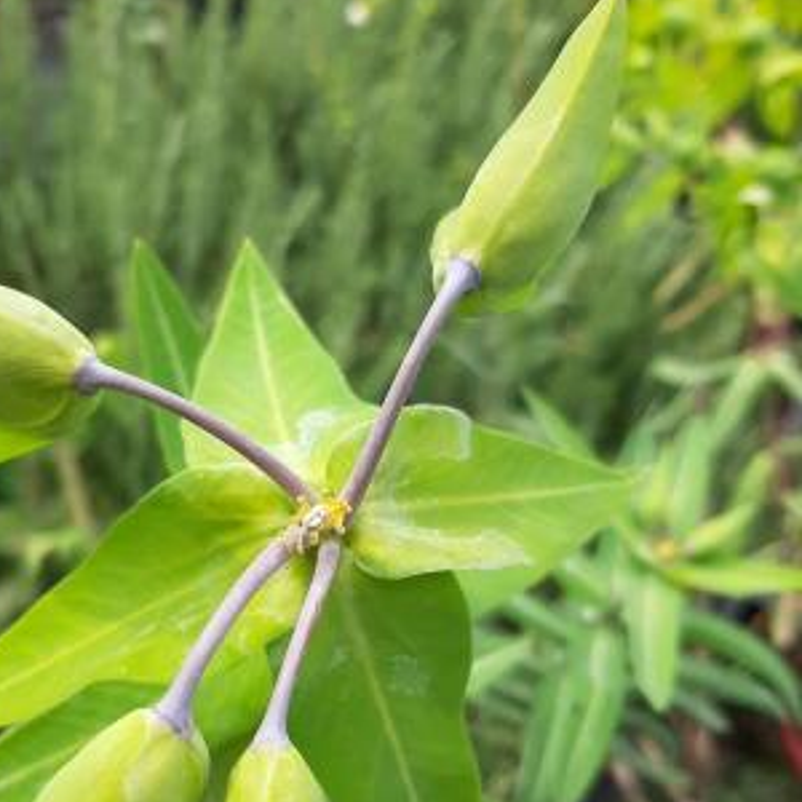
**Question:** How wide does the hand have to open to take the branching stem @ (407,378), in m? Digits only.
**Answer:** 0.002

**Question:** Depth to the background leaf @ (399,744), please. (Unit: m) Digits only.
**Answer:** 0.237

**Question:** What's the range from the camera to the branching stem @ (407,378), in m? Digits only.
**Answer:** 0.215

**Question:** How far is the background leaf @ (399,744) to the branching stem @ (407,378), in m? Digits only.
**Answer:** 0.047

